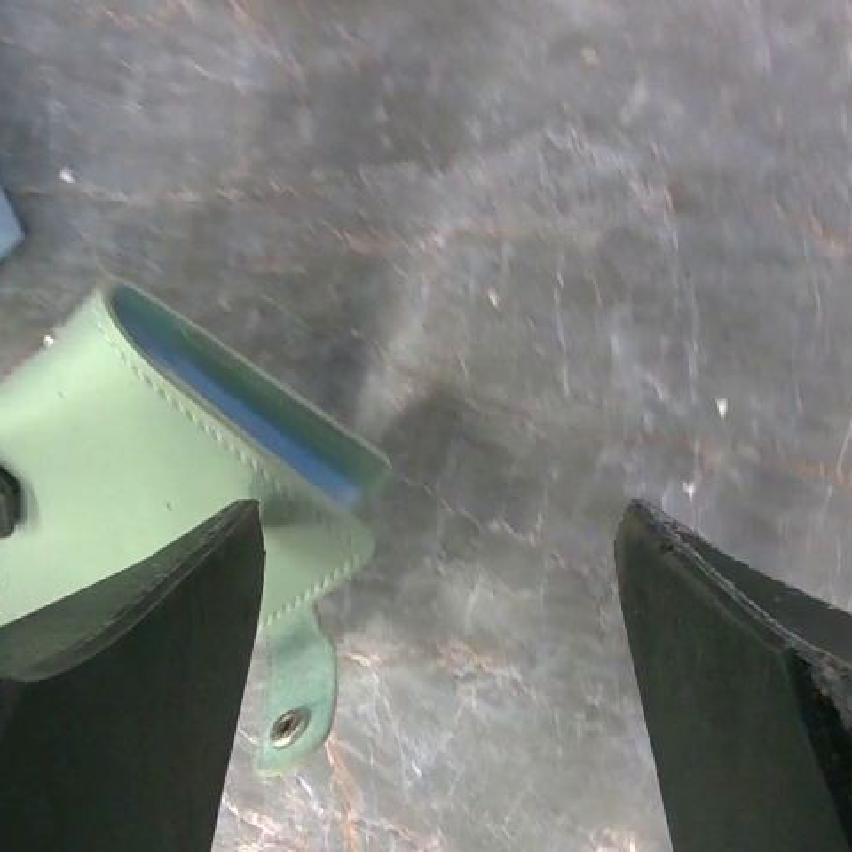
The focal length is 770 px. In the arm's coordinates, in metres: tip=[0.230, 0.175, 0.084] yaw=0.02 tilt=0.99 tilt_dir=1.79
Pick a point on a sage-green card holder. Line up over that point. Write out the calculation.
Sage-green card holder: pixel (144, 430)
Spot straight below the gripper: (520, 504)
Offset right in the image ≈ -0.052 m
Offset up in the image ≈ 0.016 m
Image right, in the arm's axes = (cos(yaw), sin(yaw)) = (cos(0.02), sin(0.02)) = (1.000, 0.020)
Image up, in the arm's axes = (-sin(yaw), cos(yaw)) = (-0.020, 1.000)
Move = offset right · image right + offset up · image up = -0.052 · (1.000, 0.020) + 0.016 · (-0.020, 1.000) = (-0.052, 0.015) m
New position = tip + move = (0.230, 0.175) + (-0.052, 0.015) = (0.178, 0.190) m
Length of the move = √((-0.052)² + 0.015²) = 0.054 m
Lined up already (within 0.02 m)? 0.054 ≥ 0.02, so no
